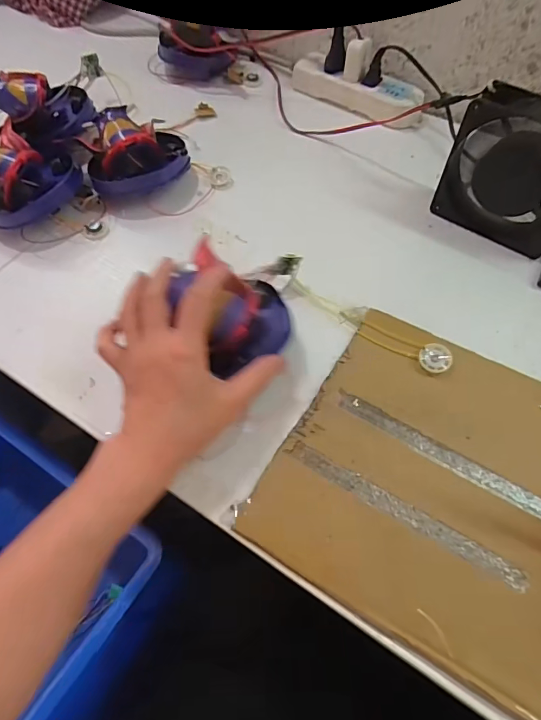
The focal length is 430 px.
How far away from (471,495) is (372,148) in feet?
1.32

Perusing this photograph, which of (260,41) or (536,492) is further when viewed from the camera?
(260,41)

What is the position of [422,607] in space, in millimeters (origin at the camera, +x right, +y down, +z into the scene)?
(98, 161, 279)

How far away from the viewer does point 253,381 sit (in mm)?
312

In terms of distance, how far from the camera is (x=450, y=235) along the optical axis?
44.5 cm

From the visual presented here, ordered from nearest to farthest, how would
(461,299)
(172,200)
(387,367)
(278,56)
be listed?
(387,367) < (461,299) < (172,200) < (278,56)

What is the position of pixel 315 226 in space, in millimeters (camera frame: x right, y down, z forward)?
(50, -147, 473)

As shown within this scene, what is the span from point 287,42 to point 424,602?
0.68 m

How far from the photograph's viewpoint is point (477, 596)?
0.907 feet

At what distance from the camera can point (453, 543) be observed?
294 mm

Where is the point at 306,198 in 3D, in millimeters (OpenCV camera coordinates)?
(40, -184, 490)

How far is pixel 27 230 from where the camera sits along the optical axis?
1.493 ft

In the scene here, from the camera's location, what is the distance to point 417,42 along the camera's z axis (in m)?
0.51

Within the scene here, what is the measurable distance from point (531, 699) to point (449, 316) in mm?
281

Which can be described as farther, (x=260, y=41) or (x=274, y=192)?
(x=260, y=41)

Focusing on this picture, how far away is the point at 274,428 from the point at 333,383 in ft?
0.20

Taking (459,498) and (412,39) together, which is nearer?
(459,498)

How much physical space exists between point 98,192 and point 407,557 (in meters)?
0.45

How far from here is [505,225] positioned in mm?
435

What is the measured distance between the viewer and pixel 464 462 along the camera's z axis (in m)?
0.32

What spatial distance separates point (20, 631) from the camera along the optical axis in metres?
0.24

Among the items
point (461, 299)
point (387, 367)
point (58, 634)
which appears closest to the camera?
point (58, 634)

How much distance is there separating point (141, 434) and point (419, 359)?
0.23m
